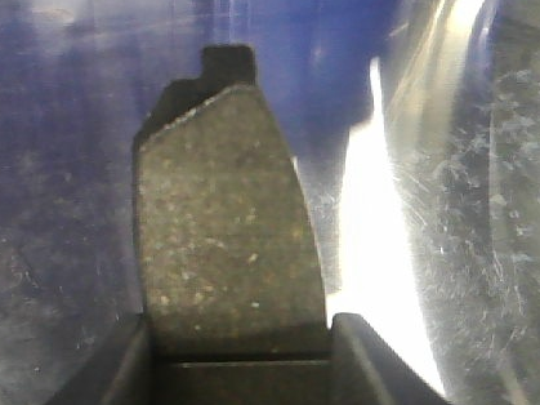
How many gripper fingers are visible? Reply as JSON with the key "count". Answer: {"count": 2}
From the camera's viewpoint, is the spot at 40,108 closer in than the spot at 177,152? Answer: no
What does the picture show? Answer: A flat, speckled brownish-grey piece with a dark tab at its top sits between two dark gripper fingers, over a shiny, scuffed surface with blue areas.
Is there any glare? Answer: Yes, there is a bright white streak of glare on the right side.
